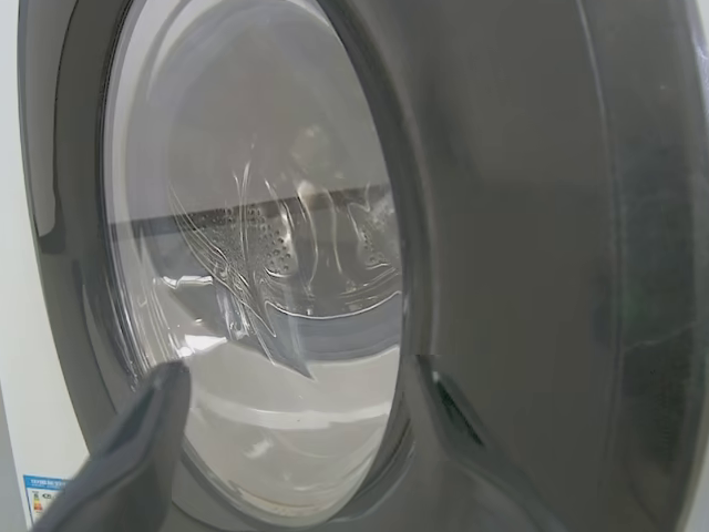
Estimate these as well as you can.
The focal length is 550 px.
Which object, point [415, 183] or point [574, 354], has more distance to the camera?
Answer:
Point [415, 183].
How far does the camera sit from the door at pixel [546, 226]? Give it in meters. Round it.
Answer:
0.11 m.
Could you figure out which of point [409, 87] and point [69, 452] is farther away?
Answer:
Point [69, 452].
Would you say point [491, 397] sits under 0.3 m away from the camera?
Answer:
Yes.
How far does the camera sit from point [439, 23]? Give it in meters. Round it.
Answer:
0.12 m.
